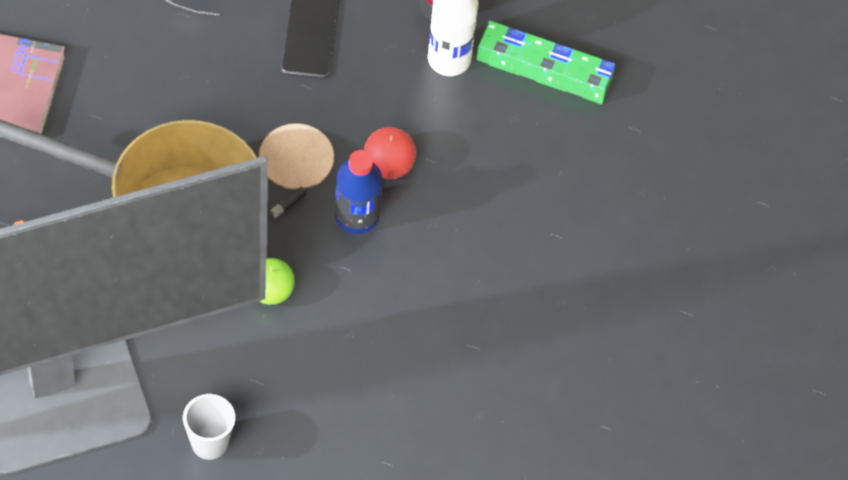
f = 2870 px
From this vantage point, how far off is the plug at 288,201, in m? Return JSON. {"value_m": 3.90}
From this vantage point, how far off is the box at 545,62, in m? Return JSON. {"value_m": 4.00}
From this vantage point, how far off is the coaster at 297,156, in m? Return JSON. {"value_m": 3.95}
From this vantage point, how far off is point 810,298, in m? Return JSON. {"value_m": 3.89}
